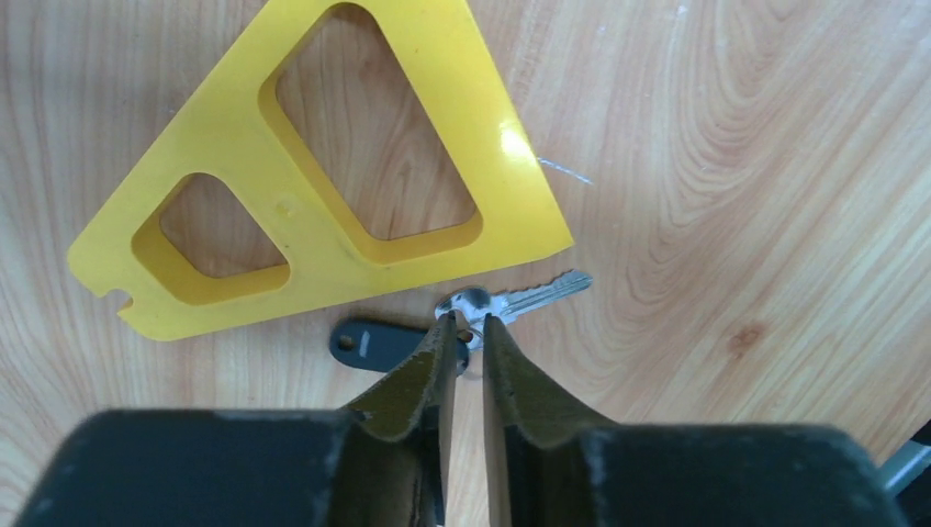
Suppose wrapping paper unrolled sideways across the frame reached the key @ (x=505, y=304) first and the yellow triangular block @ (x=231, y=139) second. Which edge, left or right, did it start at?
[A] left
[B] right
B
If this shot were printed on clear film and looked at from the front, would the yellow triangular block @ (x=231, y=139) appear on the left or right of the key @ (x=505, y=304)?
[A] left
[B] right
A
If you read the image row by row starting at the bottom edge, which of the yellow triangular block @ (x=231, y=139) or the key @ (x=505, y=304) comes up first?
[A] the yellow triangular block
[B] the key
B
